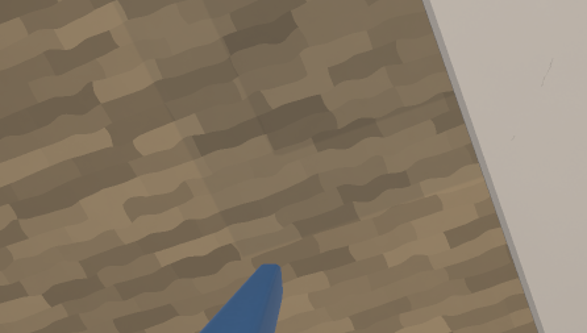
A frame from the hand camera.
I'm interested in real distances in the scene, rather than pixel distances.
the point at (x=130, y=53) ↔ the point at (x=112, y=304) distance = 52.8 centimetres
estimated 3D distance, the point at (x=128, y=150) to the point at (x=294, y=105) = 32.0 centimetres
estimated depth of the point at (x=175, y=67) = 115.4 centimetres
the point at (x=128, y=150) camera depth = 123.2 centimetres
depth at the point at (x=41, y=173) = 127.2 centimetres
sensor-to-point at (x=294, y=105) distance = 115.6 centimetres
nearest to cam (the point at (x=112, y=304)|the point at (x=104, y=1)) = the point at (x=104, y=1)
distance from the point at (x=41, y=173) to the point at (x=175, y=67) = 33.7 centimetres
